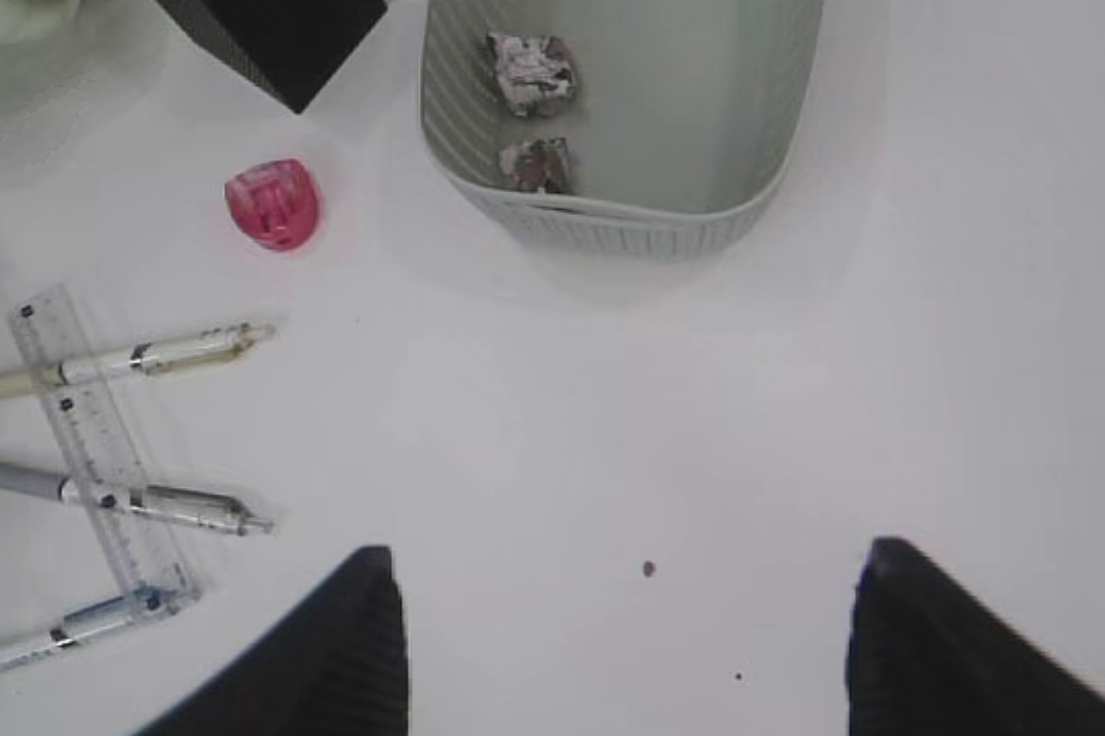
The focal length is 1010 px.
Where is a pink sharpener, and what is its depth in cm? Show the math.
Position in the image: (271, 196)
Endpoints: (261, 164), (290, 250)
Span in the image = √((290 − 261)² + (250 − 164)²) = 91 px
Actual span ≈ 4.2 cm
Depth = focal length × actual span / span in the image = 1010 × 4.2 / 91 = 46.6 cm
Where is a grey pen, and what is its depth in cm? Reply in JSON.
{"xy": [217, 512], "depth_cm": 45.0}
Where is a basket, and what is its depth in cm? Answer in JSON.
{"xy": [683, 7], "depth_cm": 49.7}
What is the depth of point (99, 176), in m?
0.500
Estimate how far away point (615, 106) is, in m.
0.488
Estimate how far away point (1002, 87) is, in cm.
47.9
